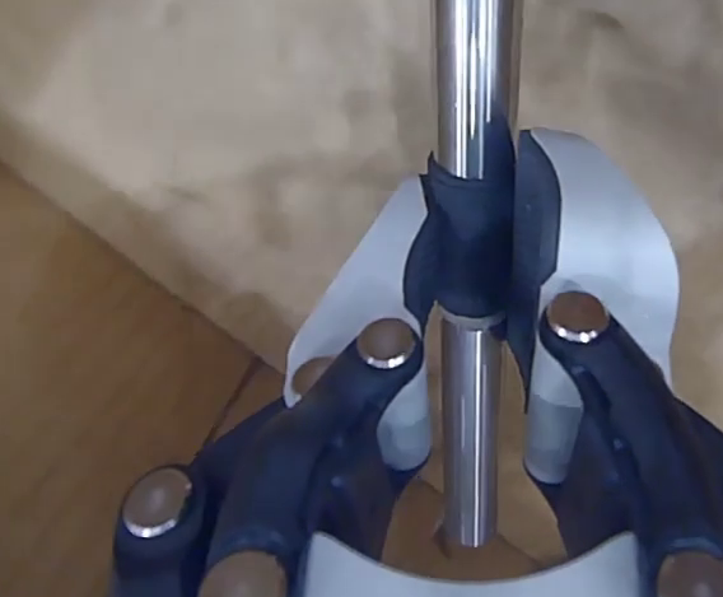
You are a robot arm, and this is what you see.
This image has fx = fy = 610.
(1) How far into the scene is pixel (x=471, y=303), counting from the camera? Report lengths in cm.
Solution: Approximately 12.3 centimetres.
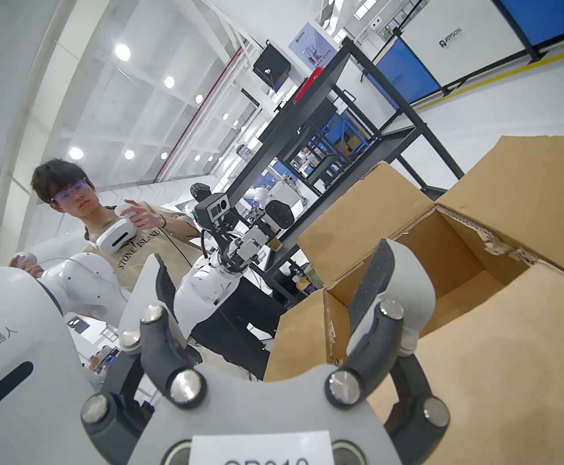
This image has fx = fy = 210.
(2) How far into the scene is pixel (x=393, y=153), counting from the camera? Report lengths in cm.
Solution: Approximately 67.1 centimetres.
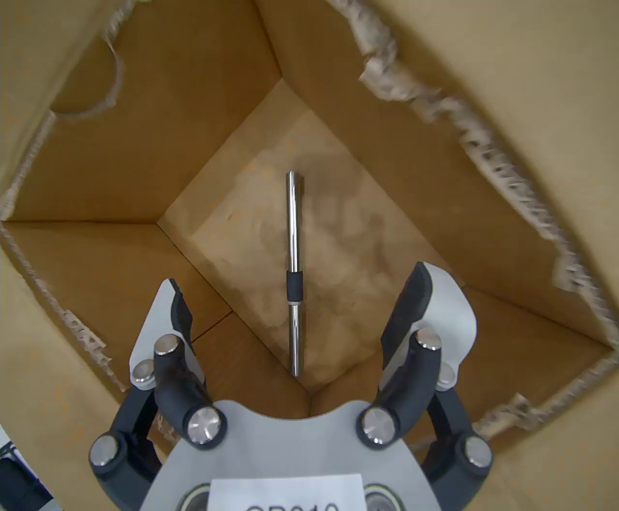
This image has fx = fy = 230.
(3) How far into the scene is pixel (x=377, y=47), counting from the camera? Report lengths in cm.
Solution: Approximately 9.2 centimetres.
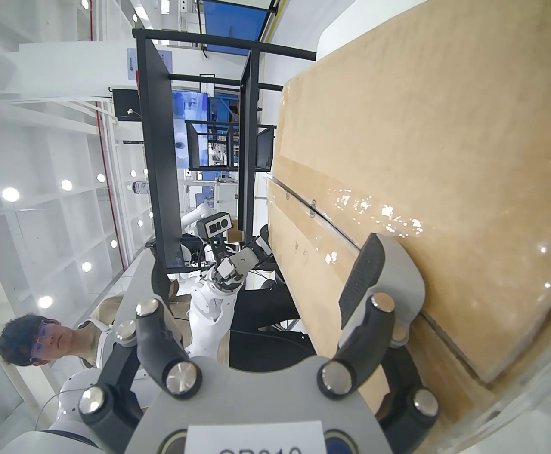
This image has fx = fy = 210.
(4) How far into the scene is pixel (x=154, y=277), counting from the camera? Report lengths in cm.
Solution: Approximately 9.2 centimetres.
